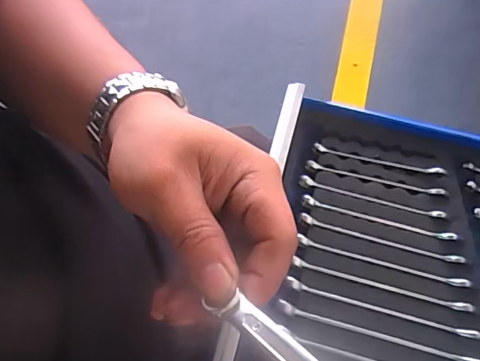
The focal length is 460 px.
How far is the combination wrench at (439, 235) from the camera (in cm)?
54.7
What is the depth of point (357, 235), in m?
0.53
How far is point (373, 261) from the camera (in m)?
0.52
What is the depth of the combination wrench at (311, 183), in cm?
55.7
